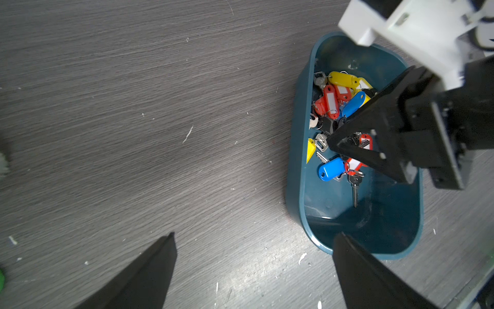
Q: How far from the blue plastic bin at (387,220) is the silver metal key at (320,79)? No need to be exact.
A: 21 cm
